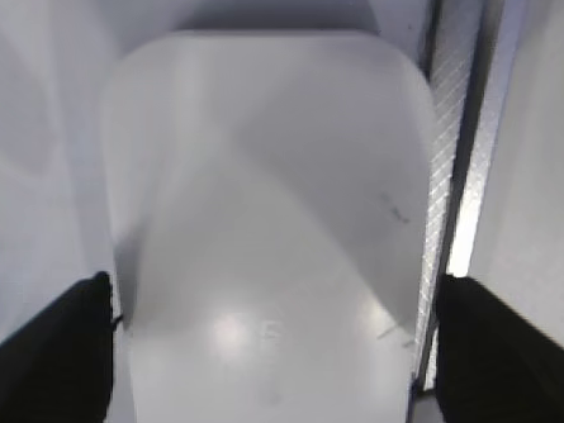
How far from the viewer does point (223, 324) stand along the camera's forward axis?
0.130 metres

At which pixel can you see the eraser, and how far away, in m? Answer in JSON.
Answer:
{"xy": [268, 262], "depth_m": 0.124}

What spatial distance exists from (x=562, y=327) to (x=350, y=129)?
4.45 inches

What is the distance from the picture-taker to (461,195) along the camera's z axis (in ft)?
0.491

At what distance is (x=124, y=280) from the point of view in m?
0.127

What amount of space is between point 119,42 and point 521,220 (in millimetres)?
113

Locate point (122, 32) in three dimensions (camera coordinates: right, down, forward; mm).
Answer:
(-35, -39, 134)

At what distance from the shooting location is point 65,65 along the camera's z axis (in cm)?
13.8

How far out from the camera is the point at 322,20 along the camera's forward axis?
13.2 centimetres

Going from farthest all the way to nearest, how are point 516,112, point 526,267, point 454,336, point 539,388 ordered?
point 526,267 > point 516,112 > point 454,336 > point 539,388

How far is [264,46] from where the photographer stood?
0.111 metres

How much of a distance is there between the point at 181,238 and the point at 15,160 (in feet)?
0.179

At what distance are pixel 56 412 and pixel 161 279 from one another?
0.037 m

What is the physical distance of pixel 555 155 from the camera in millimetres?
159

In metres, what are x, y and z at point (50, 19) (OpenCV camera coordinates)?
(-0.050, -0.041, 0.133)

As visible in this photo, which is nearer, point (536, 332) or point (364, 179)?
point (536, 332)

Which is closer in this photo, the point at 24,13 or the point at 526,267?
the point at 24,13

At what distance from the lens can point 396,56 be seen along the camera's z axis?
11.2cm
